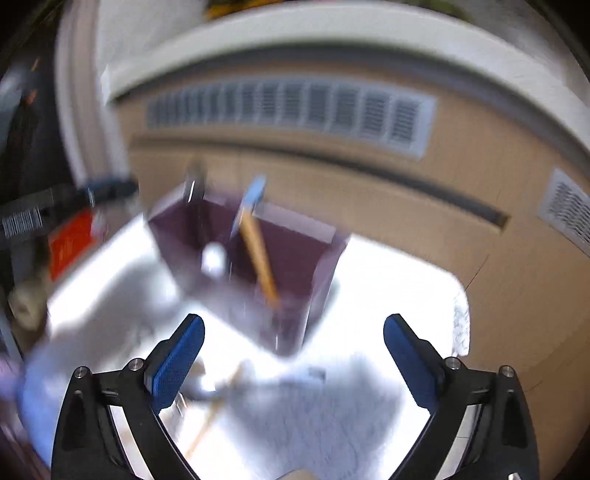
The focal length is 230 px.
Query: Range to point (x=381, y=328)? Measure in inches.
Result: approx. 9.0 in
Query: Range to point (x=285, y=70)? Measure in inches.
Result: approx. 9.1 in
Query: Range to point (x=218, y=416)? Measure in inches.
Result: approx. 6.2 in
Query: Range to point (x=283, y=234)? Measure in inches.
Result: approx. 7.9 in
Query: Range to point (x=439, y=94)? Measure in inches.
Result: approx. 6.6 in
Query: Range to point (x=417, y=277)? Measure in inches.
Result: approx. 11.1 in
